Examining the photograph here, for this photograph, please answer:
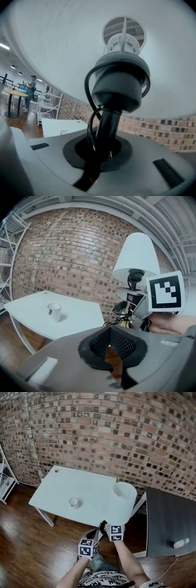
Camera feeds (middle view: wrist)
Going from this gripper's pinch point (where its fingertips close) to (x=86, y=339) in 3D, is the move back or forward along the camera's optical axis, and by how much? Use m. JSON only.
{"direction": "back", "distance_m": 0.044}

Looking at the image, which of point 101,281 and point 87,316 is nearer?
point 87,316

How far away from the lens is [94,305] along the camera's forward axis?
2.316ft

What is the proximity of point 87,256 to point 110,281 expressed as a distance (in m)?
0.459

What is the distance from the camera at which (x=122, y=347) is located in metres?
0.060

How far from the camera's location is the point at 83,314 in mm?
479

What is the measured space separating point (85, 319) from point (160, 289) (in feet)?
1.487

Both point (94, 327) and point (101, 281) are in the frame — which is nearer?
point (94, 327)

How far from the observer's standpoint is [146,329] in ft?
0.345

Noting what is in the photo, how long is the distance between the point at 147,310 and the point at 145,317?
2.0 centimetres

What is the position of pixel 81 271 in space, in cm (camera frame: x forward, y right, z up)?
(72.1, -22.5, 29.2)

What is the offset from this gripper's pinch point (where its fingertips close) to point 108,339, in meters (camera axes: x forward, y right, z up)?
(-0.017, -0.011, -0.031)

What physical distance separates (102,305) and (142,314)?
757 mm

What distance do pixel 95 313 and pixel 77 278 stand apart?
0.491m

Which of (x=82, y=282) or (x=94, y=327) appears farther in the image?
(x=82, y=282)

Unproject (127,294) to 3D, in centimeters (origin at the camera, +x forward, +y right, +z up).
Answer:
(13.8, 7.7, -0.2)

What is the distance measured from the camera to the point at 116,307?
21.5 centimetres

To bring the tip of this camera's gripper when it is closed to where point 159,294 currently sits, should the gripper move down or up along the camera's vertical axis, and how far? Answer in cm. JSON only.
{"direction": "up", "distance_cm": 5.5}

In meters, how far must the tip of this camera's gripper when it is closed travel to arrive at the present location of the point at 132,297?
0.076

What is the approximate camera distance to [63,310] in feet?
1.471

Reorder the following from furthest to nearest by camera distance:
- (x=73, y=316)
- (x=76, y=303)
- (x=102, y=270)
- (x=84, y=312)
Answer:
(x=102, y=270), (x=76, y=303), (x=84, y=312), (x=73, y=316)

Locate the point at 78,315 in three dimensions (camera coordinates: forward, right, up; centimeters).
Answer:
(44.5, -15.7, -16.8)

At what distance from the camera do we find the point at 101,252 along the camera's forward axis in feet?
2.250

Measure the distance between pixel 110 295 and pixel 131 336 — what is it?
2.548ft

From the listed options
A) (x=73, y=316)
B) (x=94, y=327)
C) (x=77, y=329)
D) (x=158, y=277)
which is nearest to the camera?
(x=158, y=277)

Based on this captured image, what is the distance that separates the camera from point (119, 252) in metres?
0.694

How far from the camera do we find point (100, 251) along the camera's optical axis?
68.1 centimetres
